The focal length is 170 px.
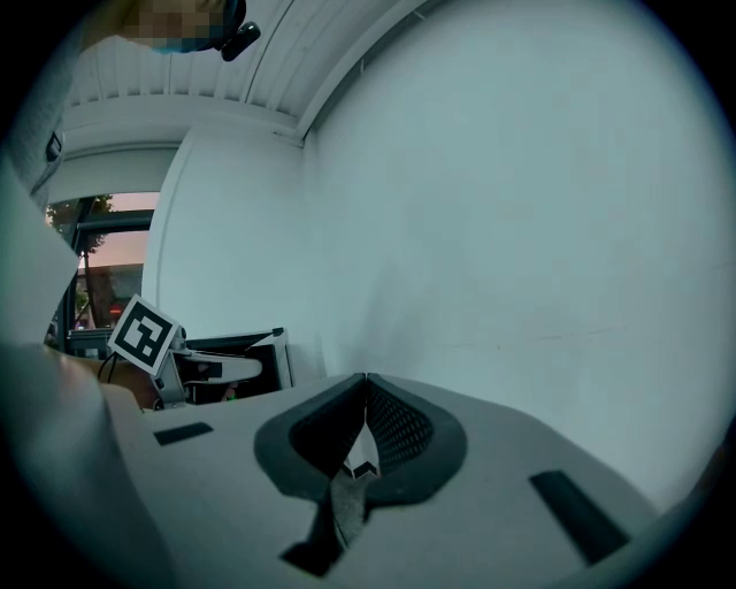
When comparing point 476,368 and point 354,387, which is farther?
point 476,368

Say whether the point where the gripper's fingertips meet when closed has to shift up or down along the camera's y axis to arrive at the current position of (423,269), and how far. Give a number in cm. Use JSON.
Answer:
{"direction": "up", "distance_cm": 12.1}

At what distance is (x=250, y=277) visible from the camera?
0.912 m

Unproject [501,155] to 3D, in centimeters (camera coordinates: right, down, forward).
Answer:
(36.3, -36.5, 33.0)

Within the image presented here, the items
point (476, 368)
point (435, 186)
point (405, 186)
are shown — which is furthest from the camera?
point (405, 186)

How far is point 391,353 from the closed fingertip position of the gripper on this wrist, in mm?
611

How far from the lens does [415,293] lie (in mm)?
586

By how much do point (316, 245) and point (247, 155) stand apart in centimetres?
95.0

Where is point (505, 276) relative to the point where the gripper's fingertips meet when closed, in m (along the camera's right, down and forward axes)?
(0.354, -0.087, 0.267)

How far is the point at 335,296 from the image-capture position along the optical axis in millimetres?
964

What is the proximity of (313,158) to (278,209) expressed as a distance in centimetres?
54.3

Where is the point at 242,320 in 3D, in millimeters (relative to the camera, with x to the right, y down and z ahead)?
(-711, 171, 844)

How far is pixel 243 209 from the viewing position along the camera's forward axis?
3.044 feet

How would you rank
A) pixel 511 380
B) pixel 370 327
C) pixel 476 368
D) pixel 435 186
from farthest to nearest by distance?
1. pixel 370 327
2. pixel 435 186
3. pixel 476 368
4. pixel 511 380

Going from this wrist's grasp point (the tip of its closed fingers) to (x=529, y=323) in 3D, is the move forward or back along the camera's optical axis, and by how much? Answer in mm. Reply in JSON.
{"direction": "forward", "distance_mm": 223}

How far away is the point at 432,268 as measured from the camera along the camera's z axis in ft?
1.751

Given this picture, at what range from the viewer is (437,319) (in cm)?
52.8

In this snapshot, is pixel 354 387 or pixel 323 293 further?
pixel 323 293

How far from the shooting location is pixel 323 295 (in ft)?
3.342

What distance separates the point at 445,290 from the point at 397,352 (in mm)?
310

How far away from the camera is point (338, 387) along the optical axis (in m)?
0.083

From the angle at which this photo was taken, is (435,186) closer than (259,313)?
Yes

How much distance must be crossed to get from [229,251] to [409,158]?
1.059 meters

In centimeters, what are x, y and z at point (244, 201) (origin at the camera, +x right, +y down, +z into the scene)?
(-82.4, -58.6, 93.5)

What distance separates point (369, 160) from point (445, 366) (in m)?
0.931

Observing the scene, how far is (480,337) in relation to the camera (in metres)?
0.426

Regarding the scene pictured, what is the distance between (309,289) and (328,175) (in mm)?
774
